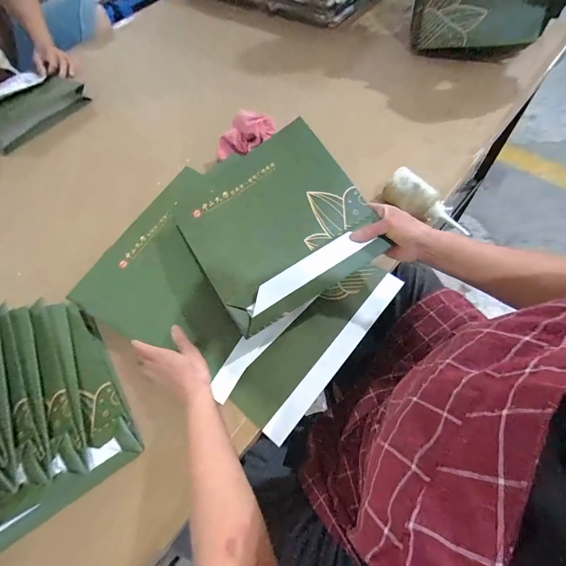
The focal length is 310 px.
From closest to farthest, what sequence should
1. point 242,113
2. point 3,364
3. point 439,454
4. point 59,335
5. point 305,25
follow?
point 439,454 → point 3,364 → point 59,335 → point 242,113 → point 305,25

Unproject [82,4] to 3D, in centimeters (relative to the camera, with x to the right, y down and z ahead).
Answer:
(-62.7, -87.2, 96.0)

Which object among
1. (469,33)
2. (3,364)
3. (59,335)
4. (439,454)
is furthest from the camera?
(469,33)

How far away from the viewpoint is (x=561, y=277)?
358mm

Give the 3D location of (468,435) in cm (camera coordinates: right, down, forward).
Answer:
(10.1, 8.3, 16.7)

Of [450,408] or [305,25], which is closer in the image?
[450,408]

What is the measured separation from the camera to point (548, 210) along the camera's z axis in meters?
1.53

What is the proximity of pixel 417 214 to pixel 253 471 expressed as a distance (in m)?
0.53

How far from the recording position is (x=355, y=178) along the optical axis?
2.954ft

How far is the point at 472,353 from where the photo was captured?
0.22 meters

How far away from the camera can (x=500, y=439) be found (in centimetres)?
15.2

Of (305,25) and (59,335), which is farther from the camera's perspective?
(305,25)

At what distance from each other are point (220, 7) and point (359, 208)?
111.5 centimetres

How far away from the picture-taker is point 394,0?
103.3cm

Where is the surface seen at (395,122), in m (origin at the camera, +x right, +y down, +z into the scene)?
(0.267, -0.380, 0.727)

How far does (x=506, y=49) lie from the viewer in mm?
818

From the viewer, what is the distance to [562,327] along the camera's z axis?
19.1cm

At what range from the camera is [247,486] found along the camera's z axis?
339 millimetres

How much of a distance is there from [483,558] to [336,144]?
0.86m

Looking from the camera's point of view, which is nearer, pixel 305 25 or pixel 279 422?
pixel 279 422

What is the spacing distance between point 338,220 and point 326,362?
0.721ft

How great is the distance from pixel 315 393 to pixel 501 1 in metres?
0.98

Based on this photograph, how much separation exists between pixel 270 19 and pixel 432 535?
53.01 inches
